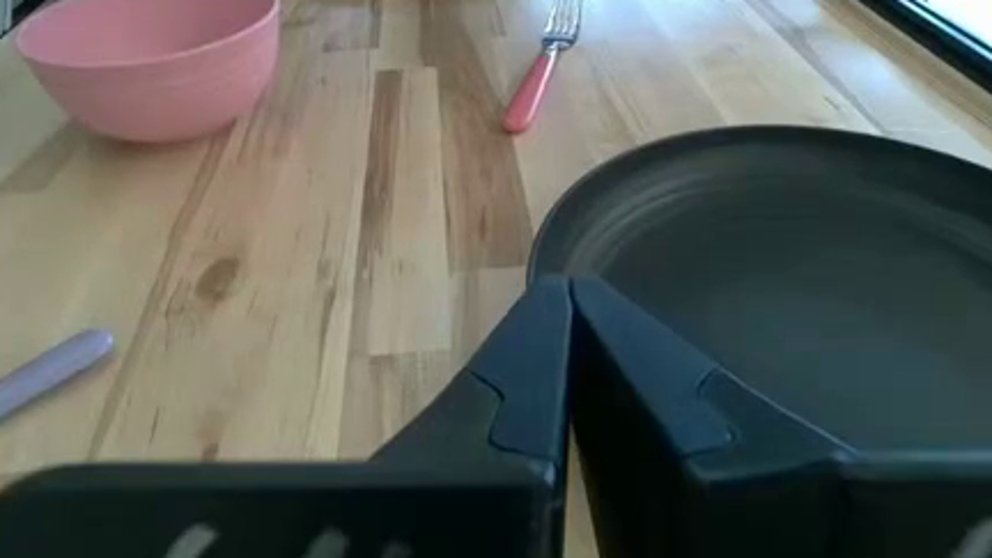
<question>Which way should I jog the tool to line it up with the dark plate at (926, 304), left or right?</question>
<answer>Going by the photo, right.</answer>
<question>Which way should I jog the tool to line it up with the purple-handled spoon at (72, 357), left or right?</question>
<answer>Going by the photo, left.</answer>
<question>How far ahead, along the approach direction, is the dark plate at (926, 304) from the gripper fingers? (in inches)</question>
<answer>Approx. 7.3 in.</answer>
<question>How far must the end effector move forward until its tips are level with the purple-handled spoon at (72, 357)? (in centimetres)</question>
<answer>The purple-handled spoon at (72, 357) is 16.5 cm ahead.</answer>
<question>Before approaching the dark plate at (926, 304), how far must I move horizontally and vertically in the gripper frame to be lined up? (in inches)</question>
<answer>The sideways and vertical offset from the gripper's axis to the dark plate at (926, 304) is 6.8 in to the right and 4.2 in down.</answer>
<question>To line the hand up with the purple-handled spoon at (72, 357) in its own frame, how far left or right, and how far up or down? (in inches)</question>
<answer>Shift 7.4 in to the left and 4.8 in down.</answer>
